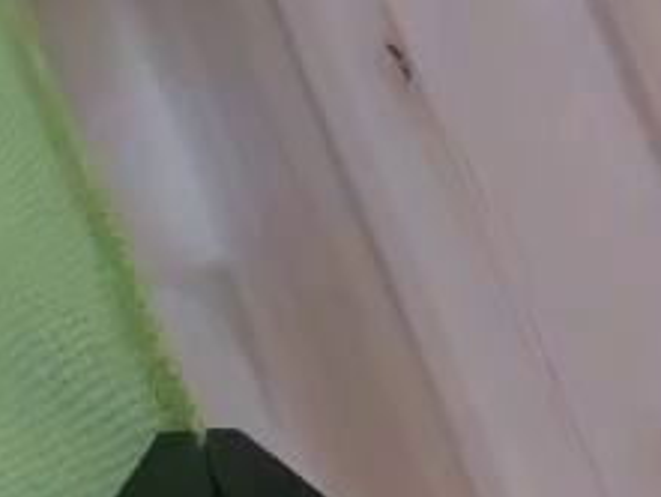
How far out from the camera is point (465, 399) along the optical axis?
0.24m

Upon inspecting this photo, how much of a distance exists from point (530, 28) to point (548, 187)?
0.04m

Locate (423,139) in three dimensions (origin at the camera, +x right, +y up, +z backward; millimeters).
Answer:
(20, 26, -246)

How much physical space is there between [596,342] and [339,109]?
85 mm

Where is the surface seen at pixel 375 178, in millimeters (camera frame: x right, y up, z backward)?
(9, 16, -240)

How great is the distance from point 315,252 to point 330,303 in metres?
0.01

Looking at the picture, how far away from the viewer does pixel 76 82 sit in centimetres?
21.7

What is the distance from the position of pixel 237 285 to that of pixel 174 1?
68 mm

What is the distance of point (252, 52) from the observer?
0.23m

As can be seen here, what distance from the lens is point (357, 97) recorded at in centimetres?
24.1

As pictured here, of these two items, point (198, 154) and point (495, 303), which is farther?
point (495, 303)

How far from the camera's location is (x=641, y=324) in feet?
0.85

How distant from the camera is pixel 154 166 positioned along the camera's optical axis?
0.22m

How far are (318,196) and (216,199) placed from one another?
2.5 centimetres

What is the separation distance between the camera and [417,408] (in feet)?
0.78

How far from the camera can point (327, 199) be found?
9.26 inches

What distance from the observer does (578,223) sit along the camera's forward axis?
0.26 metres

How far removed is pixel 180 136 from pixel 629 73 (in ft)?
0.38

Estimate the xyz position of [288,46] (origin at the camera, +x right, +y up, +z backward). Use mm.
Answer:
(-11, 48, -237)
